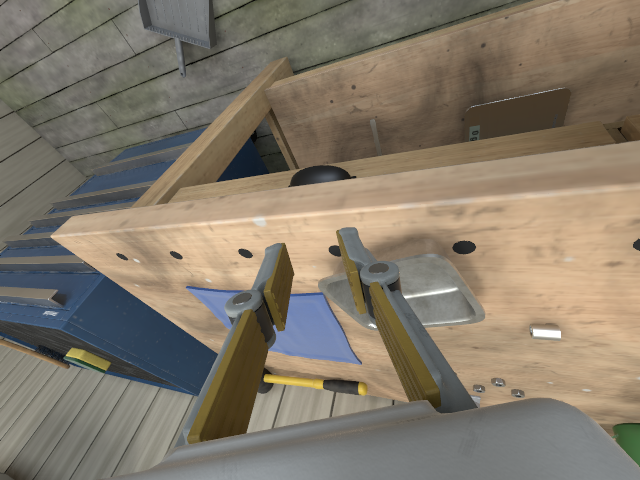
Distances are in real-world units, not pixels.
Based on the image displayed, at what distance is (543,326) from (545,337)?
1.1 cm

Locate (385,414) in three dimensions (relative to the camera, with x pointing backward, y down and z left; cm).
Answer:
(-5.4, 3.3, -1.2)

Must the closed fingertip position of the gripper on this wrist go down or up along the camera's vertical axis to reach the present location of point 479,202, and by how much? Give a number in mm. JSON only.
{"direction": "up", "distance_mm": 43}

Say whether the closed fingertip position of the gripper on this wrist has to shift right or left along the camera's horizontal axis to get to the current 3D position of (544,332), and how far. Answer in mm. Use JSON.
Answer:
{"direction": "right", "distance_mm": 240}

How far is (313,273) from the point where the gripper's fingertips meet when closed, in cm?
17.9

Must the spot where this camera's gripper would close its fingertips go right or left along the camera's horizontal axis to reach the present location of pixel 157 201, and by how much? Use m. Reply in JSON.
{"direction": "left", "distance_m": 0.295}

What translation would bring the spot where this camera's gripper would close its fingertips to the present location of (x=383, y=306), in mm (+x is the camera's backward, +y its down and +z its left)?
(69, 9, -26)

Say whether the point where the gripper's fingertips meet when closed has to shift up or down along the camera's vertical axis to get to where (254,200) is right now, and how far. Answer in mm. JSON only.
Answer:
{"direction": "up", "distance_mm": 59}

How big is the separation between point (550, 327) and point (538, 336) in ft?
0.050

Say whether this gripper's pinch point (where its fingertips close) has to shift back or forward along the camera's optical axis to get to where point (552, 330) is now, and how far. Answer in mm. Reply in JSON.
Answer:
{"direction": "forward", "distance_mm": 128}

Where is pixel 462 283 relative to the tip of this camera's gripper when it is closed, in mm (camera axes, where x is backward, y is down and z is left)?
(-63, 21, -120)

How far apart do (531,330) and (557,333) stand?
2.4 cm

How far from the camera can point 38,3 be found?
42.03 inches

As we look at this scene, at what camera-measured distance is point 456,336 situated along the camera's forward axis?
1.245 feet

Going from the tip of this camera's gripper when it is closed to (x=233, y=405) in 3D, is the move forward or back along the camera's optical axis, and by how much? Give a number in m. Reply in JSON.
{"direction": "back", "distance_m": 0.082}

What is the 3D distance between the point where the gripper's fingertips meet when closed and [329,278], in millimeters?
111

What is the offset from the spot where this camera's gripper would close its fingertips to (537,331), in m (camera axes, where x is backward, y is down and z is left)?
(-0.133, 0.082, -0.234)

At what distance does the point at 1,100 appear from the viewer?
58.67 inches

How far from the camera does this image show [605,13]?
0.563m

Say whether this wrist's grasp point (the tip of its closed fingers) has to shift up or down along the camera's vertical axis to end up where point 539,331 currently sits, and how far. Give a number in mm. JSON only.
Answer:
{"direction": "down", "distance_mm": 82}
